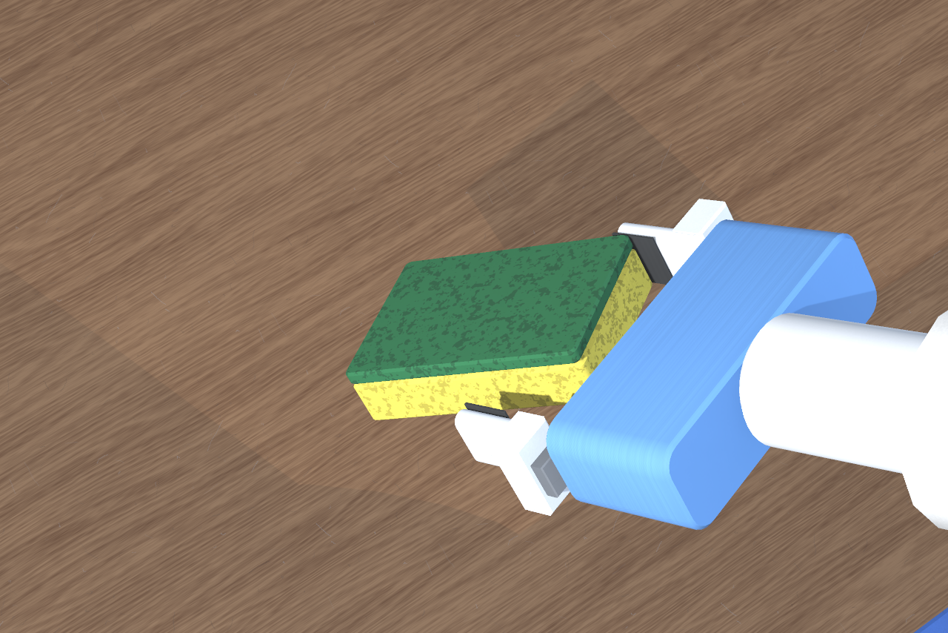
Input: Looking at this photo, what's the depth of the surface at (686, 597)? A rough figure will do.
Output: Close to 7ft.
Input: Looking at this photo, what's the depth of the sponge at (498, 327)? A rough figure will do.
Output: Close to 3ft.
Input: Looking at this photo, what's the depth of the surface at (762, 297)? A rough figure will do.
Output: Close to 3ft.
Input: Looking at this photo, what's the depth of the surface at (502, 316)? A rough figure will do.
Output: Close to 3ft.
Input: Looking at this photo, what's the depth of the surface at (144, 402)? A rough figure will do.
Output: Close to 7ft.
Input: Looking at this photo, what's the depth of the surface at (352, 491)? A rough figure will do.
Output: Close to 7ft.
Input: How far into the scene is the surface at (366, 350), counting from the camera? A rough figure will do.
Output: Roughly 3ft from the viewpoint.
Input: the depth at the surface at (12, 138)? A rough figure will do.
Output: About 7ft from the camera.
